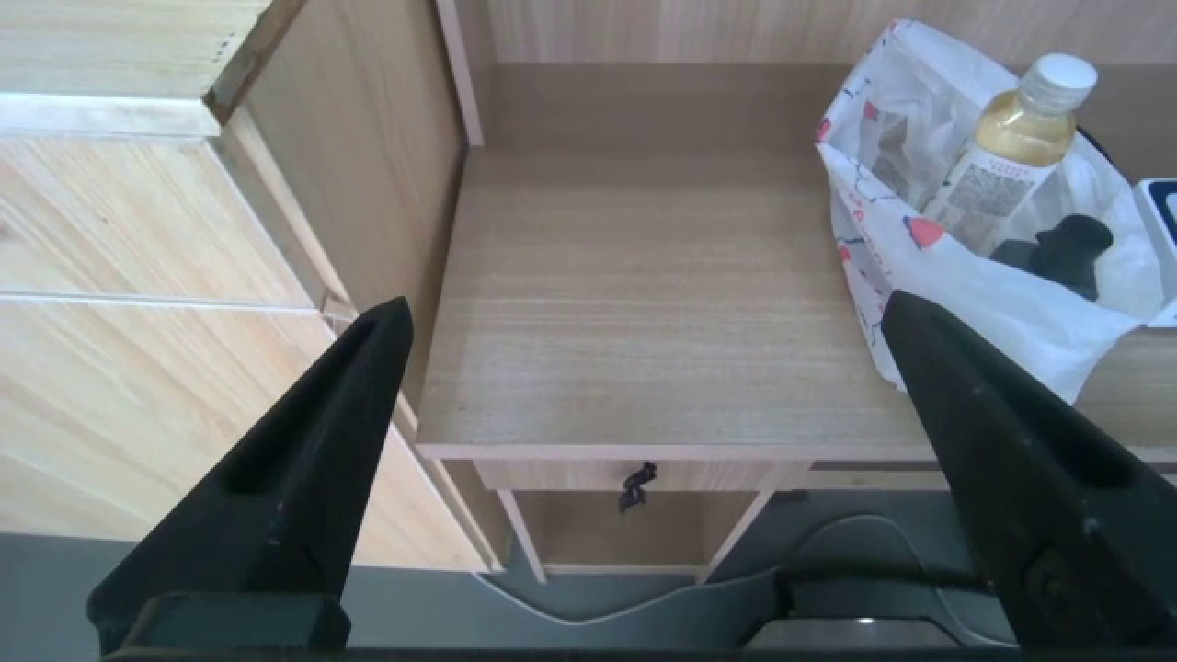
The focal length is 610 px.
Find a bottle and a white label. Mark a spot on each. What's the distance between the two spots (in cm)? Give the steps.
Bottle: pixel (1023, 136), depth: about 42.2 cm
White label: pixel (990, 182), depth: about 45.1 cm
Gap in the image plane: about 2.5 cm
Depth gap = 45.1 - 42.2 = 2.9 cm
Straight-line distance = sqrt(gap in the image plane^2 + depth gap^2) = sqrt(2.5^2 + 2.9^2) = 3.8 cm
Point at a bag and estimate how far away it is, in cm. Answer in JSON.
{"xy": [922, 85], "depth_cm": 55.1}
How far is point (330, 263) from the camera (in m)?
0.36
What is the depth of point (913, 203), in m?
0.57
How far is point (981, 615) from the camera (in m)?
1.04
